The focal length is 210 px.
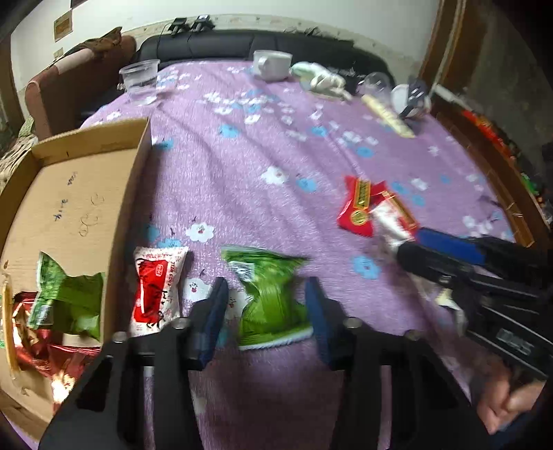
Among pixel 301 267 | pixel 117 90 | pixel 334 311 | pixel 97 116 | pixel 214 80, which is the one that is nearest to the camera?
pixel 334 311

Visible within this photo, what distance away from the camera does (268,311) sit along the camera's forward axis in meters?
0.101

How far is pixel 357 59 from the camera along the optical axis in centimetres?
102.7

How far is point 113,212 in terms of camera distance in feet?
0.491

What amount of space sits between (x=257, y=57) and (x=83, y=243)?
1.504ft

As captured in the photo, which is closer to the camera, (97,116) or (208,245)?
(208,245)

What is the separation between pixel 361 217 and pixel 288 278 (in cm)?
10.3

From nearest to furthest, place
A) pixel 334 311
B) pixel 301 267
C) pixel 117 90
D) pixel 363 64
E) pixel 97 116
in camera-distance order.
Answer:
pixel 334 311
pixel 301 267
pixel 97 116
pixel 117 90
pixel 363 64

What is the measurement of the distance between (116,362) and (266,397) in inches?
3.33

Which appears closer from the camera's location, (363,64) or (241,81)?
(241,81)

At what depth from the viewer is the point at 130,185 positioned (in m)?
0.138

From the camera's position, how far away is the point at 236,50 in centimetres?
99.5

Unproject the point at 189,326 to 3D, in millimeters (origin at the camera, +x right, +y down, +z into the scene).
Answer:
(-31, 40, 75)

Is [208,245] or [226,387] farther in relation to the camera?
[208,245]

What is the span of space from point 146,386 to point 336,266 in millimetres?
153

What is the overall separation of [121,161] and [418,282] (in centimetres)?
30.4

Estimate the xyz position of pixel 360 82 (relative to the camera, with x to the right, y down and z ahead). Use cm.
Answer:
(25.0, -38.1, 42.8)

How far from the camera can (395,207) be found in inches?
6.83

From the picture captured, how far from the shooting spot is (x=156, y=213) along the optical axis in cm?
15.9

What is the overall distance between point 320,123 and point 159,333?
0.306m

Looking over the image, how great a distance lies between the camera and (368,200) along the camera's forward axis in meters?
0.175

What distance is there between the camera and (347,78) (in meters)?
0.380

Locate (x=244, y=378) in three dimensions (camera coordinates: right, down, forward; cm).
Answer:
(-1.2, 8.7, 9.9)
